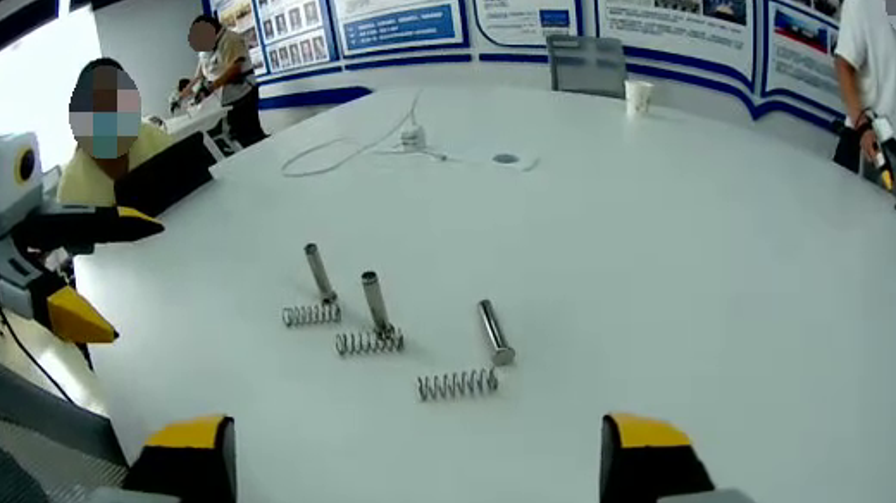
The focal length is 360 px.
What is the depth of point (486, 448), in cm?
19.1
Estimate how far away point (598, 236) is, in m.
0.35
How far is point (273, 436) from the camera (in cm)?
20.9
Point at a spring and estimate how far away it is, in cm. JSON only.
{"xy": [469, 383], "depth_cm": 22.9}
